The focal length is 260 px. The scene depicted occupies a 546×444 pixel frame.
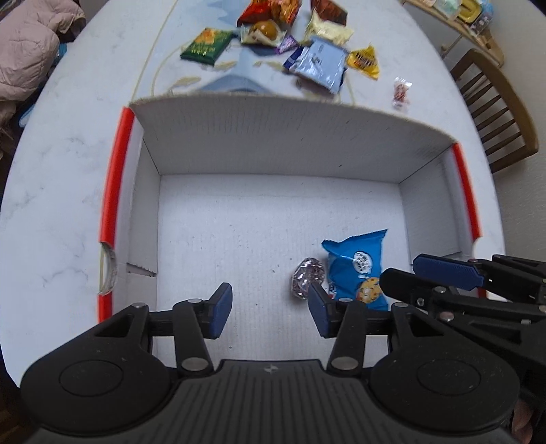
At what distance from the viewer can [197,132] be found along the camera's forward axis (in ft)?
0.592

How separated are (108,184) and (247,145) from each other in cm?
11.8

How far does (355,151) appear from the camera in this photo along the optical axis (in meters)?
0.219

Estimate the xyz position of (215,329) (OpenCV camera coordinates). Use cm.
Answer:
(-2.3, 4.3, 10.2)

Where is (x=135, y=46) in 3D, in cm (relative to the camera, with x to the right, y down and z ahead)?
(-20.7, -27.9, 27.9)

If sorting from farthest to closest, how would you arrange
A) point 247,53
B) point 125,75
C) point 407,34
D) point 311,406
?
point 407,34 → point 247,53 → point 125,75 → point 311,406

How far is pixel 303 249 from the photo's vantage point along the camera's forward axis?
24.6cm

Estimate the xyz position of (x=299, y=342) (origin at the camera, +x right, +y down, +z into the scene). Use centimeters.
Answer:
(2.8, 10.7, 22.4)

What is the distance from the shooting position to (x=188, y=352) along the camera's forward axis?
0.214 ft

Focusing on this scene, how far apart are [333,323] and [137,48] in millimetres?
427

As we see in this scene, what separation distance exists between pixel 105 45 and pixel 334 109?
0.397 meters

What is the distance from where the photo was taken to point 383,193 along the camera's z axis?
277 mm

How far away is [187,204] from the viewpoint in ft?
0.774

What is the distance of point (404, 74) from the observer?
1.171 feet

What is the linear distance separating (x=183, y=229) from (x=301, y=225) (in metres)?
0.115

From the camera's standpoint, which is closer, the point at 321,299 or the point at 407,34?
the point at 321,299

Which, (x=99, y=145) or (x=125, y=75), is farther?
(x=125, y=75)

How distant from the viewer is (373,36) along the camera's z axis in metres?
0.377

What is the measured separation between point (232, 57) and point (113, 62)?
0.605ft

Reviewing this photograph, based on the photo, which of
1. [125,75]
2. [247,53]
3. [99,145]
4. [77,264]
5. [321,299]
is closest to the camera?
[321,299]

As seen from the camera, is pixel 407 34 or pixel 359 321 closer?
pixel 359 321

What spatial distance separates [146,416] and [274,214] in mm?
219

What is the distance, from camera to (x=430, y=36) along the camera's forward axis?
1.937 feet
